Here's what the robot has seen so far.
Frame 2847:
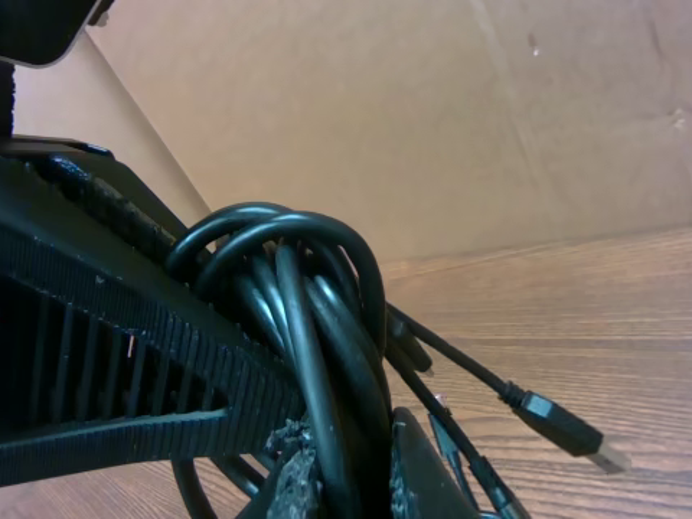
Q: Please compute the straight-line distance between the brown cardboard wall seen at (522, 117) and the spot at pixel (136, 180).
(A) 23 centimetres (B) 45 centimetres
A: B
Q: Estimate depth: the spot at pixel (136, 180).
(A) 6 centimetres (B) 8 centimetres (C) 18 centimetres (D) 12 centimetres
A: D
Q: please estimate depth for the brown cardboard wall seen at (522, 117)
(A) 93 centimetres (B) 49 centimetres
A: B
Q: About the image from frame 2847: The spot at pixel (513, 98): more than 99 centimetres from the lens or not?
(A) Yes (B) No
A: B
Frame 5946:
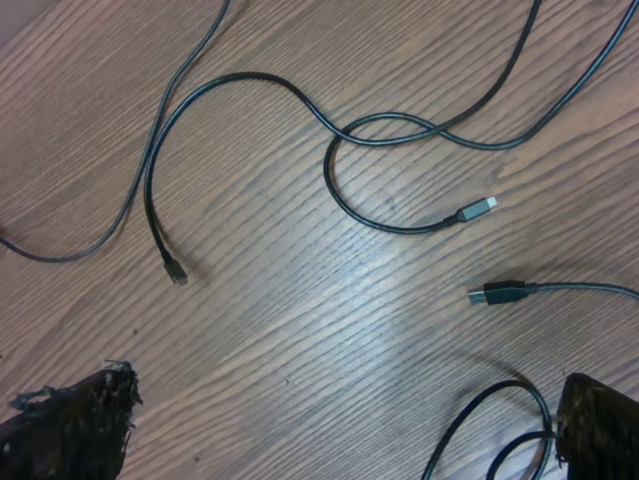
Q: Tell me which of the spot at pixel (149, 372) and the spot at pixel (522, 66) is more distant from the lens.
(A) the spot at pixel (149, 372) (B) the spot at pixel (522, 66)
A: A
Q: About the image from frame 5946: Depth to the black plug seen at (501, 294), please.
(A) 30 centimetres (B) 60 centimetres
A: A
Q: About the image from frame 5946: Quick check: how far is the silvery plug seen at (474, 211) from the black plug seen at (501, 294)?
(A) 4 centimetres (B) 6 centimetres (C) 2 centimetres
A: B
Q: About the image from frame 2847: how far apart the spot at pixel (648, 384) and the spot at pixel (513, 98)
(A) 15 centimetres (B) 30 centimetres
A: B
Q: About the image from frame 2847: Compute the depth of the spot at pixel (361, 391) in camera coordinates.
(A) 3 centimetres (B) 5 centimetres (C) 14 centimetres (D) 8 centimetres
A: D
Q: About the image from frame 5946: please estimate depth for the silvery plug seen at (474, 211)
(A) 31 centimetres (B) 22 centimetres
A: A
